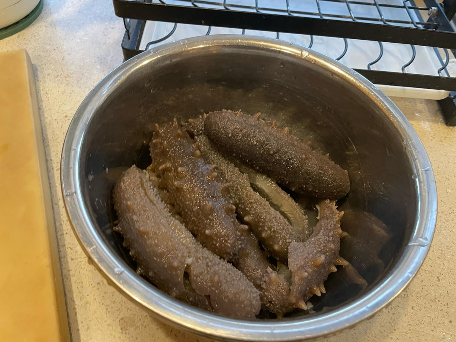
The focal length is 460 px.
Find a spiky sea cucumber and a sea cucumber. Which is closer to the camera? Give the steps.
Spiky sea cucumber: pixel (177, 252), depth ≈ 26.9 cm
Sea cucumber: pixel (204, 201), depth ≈ 29.6 cm
Compare the depths: 26.9 < 29.6
Closer to the camera: spiky sea cucumber
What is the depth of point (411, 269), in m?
0.247
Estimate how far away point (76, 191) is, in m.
0.254
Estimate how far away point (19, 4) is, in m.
0.433
